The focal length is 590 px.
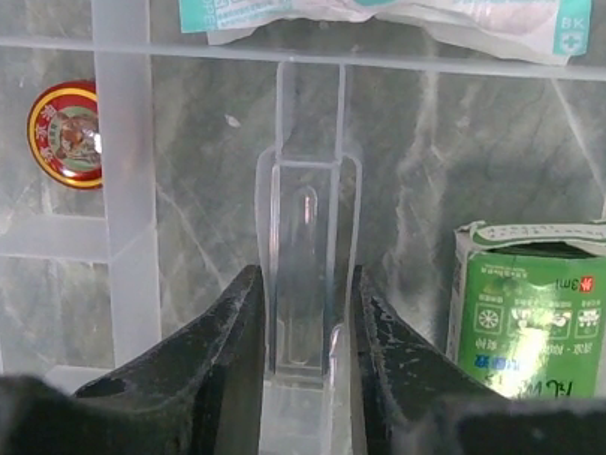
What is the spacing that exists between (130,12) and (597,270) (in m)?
0.122

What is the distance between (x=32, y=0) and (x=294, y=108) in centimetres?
6.8

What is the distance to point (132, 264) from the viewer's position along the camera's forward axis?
0.160 meters

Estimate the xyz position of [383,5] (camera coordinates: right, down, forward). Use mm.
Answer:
(17, -45, 118)

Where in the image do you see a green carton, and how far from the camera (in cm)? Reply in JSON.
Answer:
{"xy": [536, 304], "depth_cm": 12.7}

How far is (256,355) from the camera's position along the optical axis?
0.388ft

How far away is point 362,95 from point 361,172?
1.9 centimetres

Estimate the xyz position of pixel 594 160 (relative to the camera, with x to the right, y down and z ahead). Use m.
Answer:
(0.071, -0.016, 0.137)

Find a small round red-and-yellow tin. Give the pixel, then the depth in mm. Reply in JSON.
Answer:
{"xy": [65, 135], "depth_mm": 144}

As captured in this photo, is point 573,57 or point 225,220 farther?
point 225,220

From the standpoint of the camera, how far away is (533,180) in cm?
14.1

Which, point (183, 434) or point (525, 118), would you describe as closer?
point (183, 434)

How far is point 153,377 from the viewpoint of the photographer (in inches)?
3.18

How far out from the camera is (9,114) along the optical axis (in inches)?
5.99

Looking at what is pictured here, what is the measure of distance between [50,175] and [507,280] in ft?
0.368

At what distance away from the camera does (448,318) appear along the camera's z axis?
0.509ft

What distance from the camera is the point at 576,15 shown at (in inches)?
4.61

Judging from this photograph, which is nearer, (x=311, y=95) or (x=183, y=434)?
(x=183, y=434)

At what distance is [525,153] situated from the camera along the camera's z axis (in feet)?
0.456
